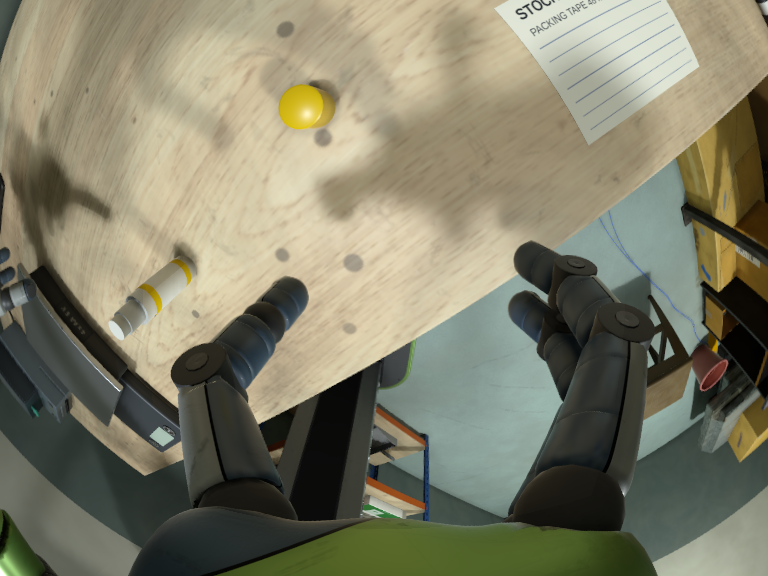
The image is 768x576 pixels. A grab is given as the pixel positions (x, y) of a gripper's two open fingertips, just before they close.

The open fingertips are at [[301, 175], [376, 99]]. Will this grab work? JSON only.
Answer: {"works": false, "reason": "slips"}

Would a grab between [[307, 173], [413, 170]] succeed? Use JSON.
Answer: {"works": false, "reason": "misses"}

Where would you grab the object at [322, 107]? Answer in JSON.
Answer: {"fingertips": [[306, 145], [321, 70]]}

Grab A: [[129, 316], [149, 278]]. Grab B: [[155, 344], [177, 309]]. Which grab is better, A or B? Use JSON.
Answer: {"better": "A", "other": "slips"}

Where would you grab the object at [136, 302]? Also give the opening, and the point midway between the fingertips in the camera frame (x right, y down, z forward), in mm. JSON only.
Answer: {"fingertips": [[124, 279], [162, 329]], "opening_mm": 46, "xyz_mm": [-172, 12, 172]}

